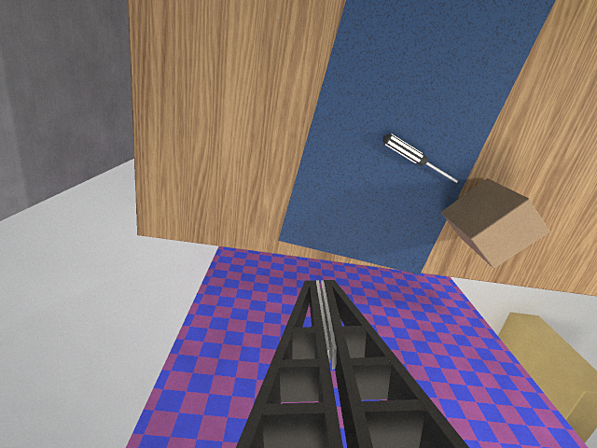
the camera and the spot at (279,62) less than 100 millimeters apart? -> Nope.
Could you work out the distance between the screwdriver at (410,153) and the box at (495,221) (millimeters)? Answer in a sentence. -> From the screwdriver at (410,153) to the box at (495,221) it is 114 millimeters.
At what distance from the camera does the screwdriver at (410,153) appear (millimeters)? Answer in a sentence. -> The screwdriver at (410,153) sits 369 millimeters from the camera.
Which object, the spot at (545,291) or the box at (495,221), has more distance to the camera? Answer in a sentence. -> Out of the spot at (545,291) and the box at (495,221), the one further from the camera is the spot at (545,291).
